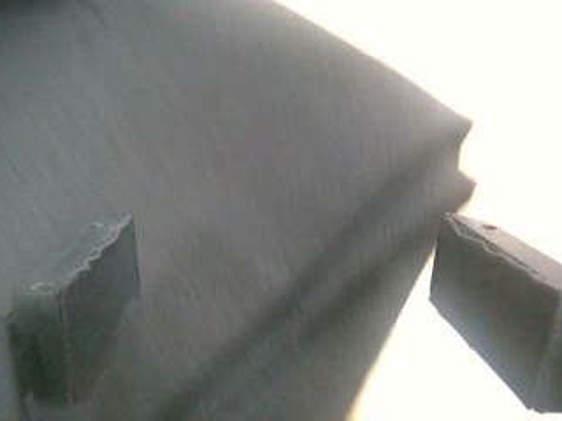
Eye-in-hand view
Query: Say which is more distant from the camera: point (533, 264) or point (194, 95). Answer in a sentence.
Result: In terms of distance to the camera, between point (533, 264) and point (194, 95) the larger belongs to point (194, 95).
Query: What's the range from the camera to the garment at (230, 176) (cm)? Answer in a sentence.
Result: In camera coordinates, the garment at (230, 176) has a depth of 15.0 centimetres.
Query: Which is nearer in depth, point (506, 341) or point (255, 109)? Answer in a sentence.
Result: Of point (506, 341) and point (255, 109), the lower depth value goes to point (506, 341).
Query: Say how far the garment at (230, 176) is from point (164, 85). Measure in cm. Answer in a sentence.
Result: The straight-line distance between the garment at (230, 176) and point (164, 85) is 5.5 centimetres.
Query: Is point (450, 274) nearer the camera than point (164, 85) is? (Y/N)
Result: Y.
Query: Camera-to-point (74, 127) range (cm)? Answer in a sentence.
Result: From where the picture was taken, point (74, 127) is about 15.5 centimetres away.
